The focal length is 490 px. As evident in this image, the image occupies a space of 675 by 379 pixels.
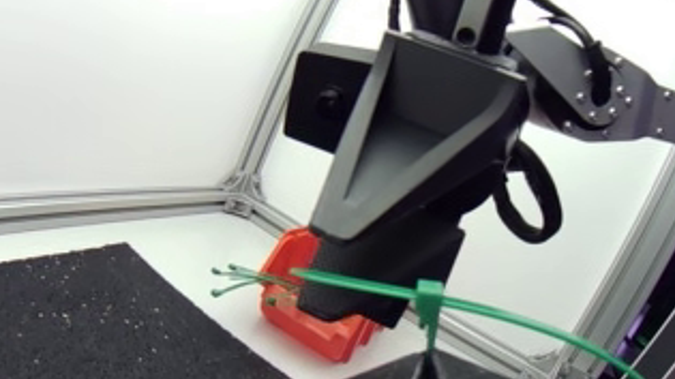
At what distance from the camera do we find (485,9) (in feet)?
0.491

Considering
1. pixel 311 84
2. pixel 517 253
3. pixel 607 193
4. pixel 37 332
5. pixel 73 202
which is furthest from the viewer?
pixel 517 253

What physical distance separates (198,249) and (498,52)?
671 mm

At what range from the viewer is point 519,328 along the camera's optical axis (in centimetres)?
76.8

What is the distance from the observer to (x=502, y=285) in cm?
78.5

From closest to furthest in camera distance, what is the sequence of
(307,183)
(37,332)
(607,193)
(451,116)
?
1. (451,116)
2. (37,332)
3. (607,193)
4. (307,183)

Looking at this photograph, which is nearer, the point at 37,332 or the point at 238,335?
the point at 37,332

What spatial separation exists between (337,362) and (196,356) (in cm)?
20.0

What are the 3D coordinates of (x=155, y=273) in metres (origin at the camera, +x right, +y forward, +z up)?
(-0.243, 0.606, -0.104)

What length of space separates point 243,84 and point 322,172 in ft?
0.753

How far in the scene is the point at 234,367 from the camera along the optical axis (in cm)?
49.3

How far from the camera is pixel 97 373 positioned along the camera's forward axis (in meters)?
0.390

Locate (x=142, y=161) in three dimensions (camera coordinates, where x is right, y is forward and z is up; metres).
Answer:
(-0.331, 0.776, 0.051)

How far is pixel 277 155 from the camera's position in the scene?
0.991 m

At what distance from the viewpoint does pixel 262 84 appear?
94.5 cm

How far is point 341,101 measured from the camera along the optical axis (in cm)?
21.2

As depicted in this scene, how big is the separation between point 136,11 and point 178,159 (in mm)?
299

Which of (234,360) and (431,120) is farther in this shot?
(234,360)

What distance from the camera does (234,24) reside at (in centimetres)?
80.4

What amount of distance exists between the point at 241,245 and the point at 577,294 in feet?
1.919

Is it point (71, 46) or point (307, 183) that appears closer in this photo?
point (71, 46)

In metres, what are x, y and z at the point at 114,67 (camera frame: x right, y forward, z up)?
(-0.330, 0.644, 0.180)

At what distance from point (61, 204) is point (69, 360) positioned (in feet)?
0.972
